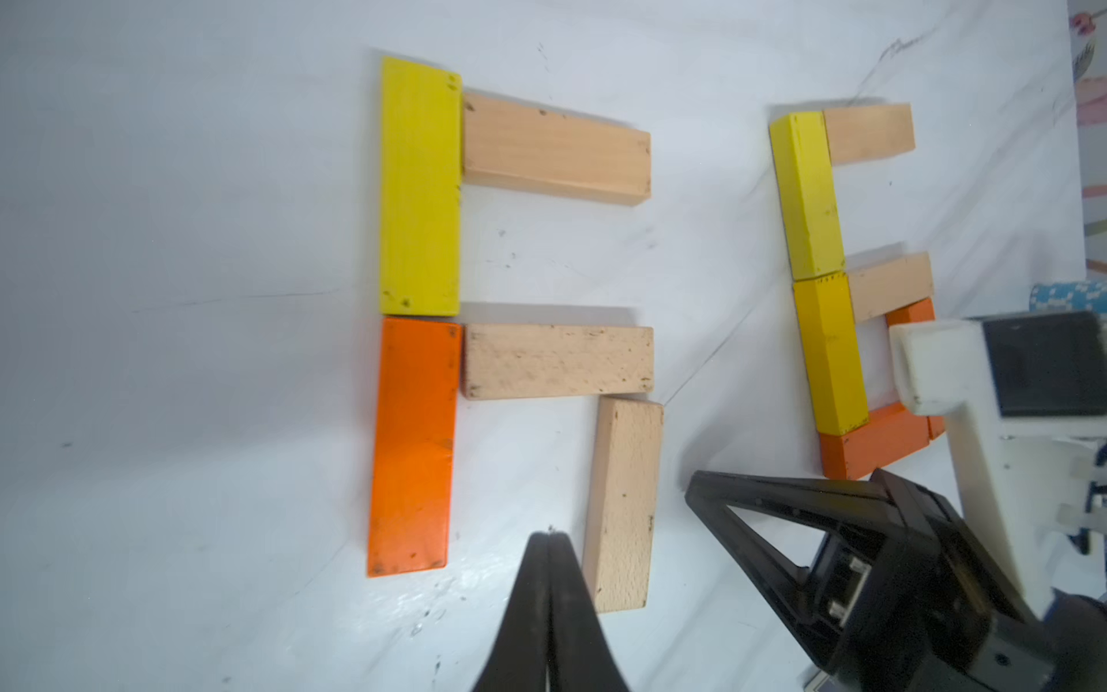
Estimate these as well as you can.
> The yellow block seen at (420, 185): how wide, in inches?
about 1.1 inches
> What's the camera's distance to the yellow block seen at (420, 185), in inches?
about 5.7 inches
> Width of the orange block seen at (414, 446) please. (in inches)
about 1.1 inches
